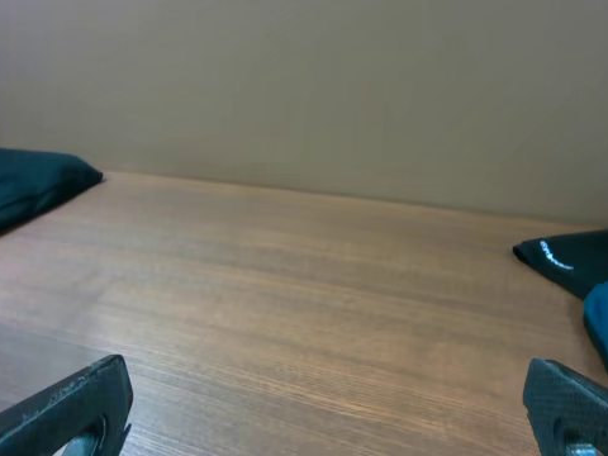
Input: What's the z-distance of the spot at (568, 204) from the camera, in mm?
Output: It's roughly 540 mm from the lens.
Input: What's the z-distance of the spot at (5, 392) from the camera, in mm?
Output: It's roughly 343 mm from the lens.
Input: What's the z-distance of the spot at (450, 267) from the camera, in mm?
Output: It's roughly 465 mm from the lens.
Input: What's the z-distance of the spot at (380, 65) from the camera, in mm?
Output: It's roughly 541 mm from the lens.
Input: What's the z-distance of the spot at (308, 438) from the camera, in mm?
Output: It's roughly 288 mm from the lens.
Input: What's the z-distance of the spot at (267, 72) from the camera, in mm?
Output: It's roughly 601 mm from the lens.
